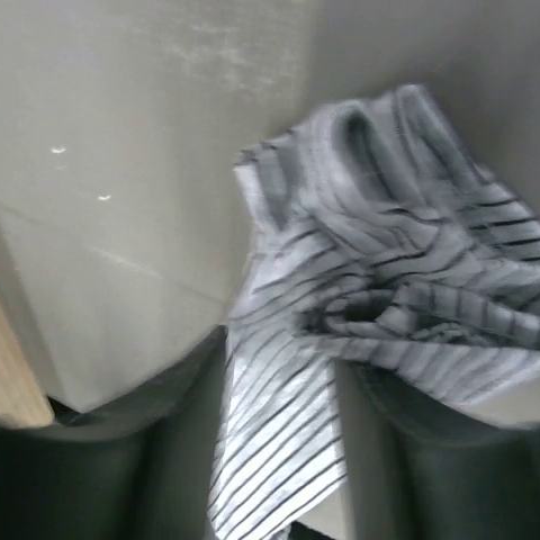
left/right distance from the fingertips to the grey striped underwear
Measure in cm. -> right: 2.8 centimeters
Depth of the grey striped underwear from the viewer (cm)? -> 10.1 centimeters
